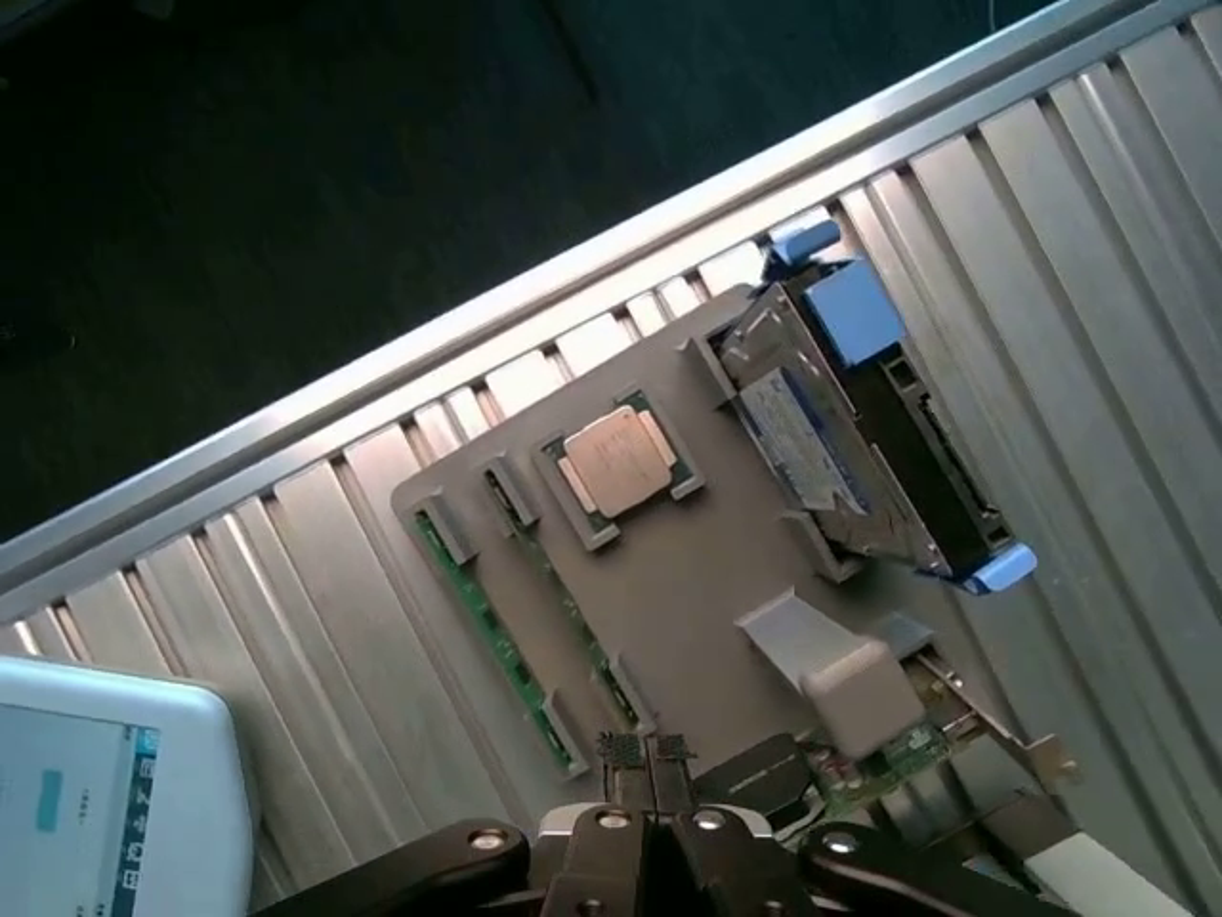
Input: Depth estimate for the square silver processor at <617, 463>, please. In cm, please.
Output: 35.3 centimetres
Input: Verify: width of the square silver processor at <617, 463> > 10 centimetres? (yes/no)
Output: no
